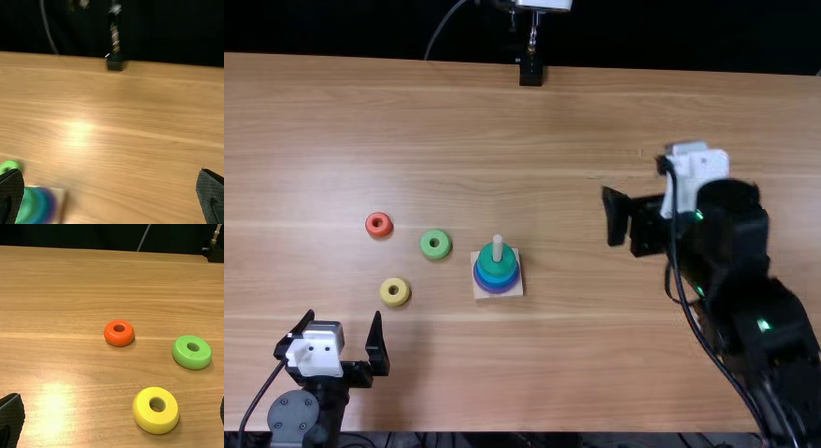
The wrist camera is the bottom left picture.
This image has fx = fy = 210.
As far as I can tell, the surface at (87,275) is 45.8 centimetres from the camera.
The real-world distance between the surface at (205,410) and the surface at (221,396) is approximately 3.2 centimetres.
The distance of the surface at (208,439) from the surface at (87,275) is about 37.7 centimetres.
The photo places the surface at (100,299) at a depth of 38.9 centimetres.
